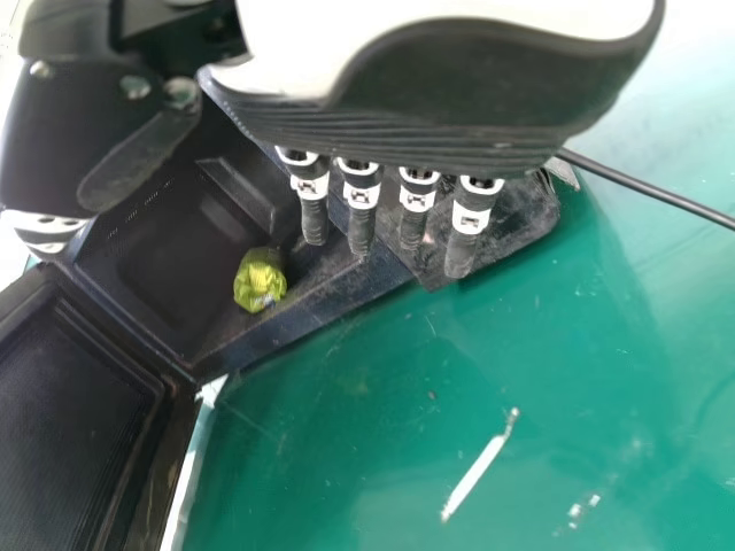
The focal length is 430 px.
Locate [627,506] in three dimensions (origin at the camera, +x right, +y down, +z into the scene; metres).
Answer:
(0.081, 0.085, 0.126)

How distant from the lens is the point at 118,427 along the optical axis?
37.8cm

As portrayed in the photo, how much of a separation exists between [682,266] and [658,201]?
53mm

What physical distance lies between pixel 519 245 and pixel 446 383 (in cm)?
9.4

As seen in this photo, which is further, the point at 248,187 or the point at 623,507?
the point at 248,187

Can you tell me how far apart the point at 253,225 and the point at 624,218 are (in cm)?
54.4

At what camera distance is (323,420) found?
11.52 inches

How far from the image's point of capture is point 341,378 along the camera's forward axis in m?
0.316

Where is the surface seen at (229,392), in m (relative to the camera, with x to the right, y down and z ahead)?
(-0.189, 0.136, 0.444)

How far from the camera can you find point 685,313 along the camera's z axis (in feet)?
0.535

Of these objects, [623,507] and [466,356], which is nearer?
[623,507]

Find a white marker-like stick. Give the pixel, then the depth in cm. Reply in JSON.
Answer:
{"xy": [479, 464], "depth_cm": 18.3}

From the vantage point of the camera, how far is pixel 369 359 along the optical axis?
31.0cm

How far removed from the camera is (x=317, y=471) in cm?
25.5

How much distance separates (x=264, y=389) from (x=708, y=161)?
1.321 ft

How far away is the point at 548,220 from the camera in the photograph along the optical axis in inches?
9.54

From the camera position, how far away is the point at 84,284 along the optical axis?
0.415 meters

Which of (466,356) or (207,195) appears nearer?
(466,356)
